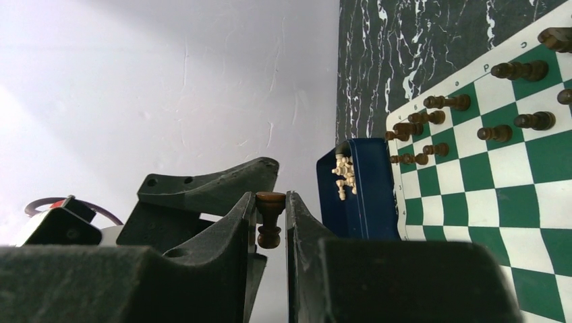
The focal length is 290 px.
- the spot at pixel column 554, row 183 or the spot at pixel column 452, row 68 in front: The spot at pixel column 554, row 183.
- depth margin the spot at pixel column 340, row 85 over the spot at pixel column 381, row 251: 59.3 cm.
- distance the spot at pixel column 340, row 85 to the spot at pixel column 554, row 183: 44.9 cm.
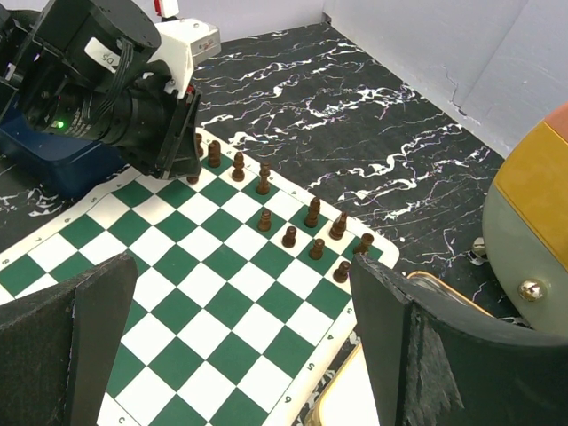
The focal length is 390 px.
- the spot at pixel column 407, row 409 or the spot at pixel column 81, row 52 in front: The spot at pixel column 407, row 409.
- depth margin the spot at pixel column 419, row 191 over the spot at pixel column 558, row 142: 18.6 cm.
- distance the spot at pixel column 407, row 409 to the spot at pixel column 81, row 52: 28.6 cm.
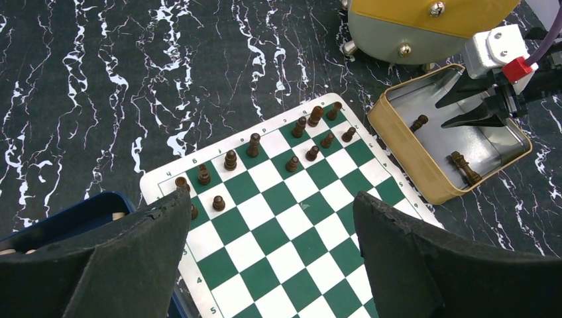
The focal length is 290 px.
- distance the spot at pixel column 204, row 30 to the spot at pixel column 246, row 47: 7.8 cm.
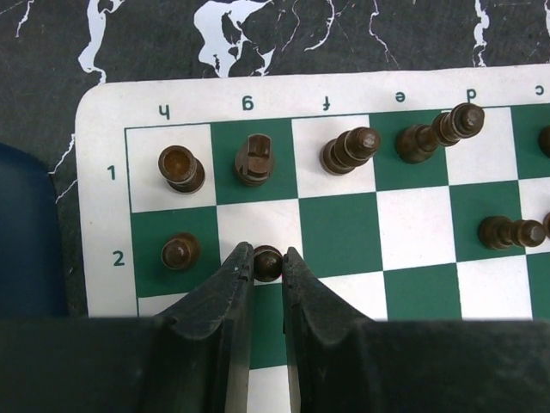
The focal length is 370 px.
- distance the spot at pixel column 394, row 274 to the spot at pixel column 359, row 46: 10.9 cm.
